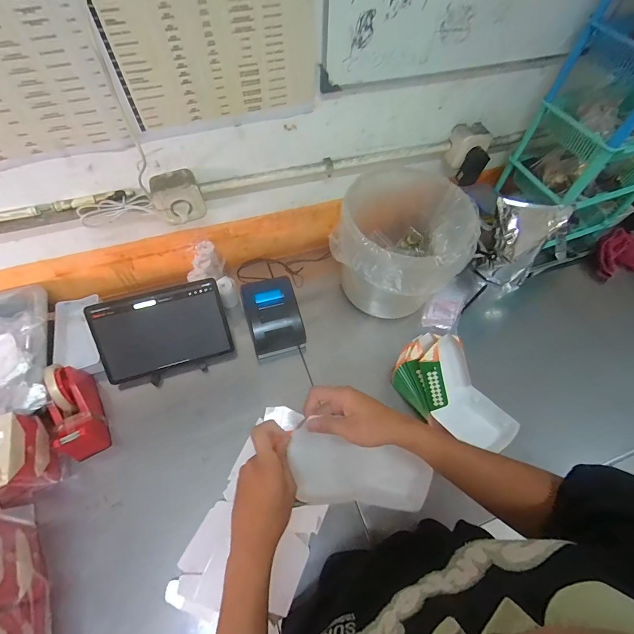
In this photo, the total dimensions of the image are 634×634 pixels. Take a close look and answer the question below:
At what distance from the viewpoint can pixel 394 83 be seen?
2.009 ft

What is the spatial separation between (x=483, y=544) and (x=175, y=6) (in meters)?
0.726

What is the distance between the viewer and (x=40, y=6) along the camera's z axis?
0.395m

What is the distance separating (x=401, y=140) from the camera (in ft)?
2.353

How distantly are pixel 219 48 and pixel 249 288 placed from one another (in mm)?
402

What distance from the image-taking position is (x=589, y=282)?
3.173 feet

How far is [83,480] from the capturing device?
62.8 cm

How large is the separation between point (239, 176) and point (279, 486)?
54.2 centimetres

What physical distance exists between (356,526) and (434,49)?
0.825 m

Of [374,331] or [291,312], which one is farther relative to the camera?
[374,331]

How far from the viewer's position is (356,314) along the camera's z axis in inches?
34.02

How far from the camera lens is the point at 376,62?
0.571 meters

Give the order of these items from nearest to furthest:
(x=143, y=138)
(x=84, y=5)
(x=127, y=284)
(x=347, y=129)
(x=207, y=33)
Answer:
(x=84, y=5) < (x=207, y=33) < (x=143, y=138) < (x=347, y=129) < (x=127, y=284)

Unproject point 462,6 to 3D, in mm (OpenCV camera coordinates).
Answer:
(231, -492, 542)

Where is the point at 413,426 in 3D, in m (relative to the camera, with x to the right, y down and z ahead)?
(0.122, 0.139, 0.435)

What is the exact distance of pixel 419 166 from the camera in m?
0.711

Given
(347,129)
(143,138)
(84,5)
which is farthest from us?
(347,129)

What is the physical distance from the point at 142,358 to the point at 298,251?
456mm

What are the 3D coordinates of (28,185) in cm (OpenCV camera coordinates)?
(-46.1, -21.0, 54.9)

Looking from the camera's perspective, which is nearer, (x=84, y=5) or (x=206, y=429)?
(x=84, y=5)

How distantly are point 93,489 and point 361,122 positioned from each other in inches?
33.56

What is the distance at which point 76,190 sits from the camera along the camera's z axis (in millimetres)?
581

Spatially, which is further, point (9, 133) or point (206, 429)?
point (206, 429)
